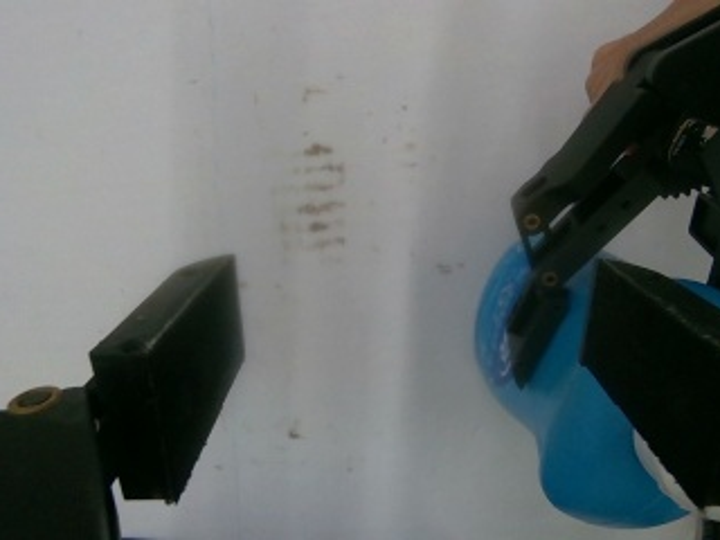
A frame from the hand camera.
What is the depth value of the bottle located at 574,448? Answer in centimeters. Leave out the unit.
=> 14.3
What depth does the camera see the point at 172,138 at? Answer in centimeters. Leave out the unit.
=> 29.5
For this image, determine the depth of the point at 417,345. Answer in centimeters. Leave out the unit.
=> 30.1
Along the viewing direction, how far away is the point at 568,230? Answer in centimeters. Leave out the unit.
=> 16.2
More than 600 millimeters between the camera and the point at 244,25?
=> no
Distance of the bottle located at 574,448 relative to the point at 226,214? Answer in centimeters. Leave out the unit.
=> 23.0
